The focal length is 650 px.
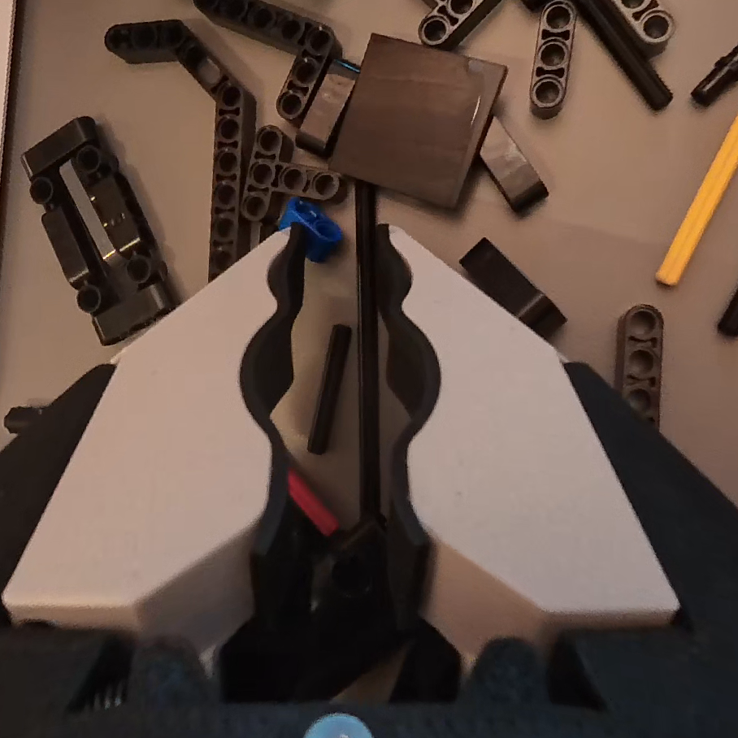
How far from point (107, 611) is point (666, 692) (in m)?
0.051

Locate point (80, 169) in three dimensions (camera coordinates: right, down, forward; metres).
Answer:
(-0.075, -0.052, 0.160)

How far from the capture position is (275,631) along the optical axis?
15.6 cm

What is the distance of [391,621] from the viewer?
0.151 metres

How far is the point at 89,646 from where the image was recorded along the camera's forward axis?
0.205ft

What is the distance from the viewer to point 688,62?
0.137 meters

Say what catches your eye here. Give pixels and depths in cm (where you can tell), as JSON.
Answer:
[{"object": "black panel", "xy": [416, 119], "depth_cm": 14.1}, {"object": "tabletop", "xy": [727, 435], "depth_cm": 14.2}, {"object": "long black axle", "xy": [367, 334]}]

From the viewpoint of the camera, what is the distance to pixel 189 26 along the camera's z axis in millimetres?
160

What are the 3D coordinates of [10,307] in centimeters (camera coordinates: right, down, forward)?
(-10.1, -1.8, 17.9)

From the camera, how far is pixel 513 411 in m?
0.088

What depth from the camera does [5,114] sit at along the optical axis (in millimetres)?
171

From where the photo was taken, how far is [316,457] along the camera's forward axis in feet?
0.533
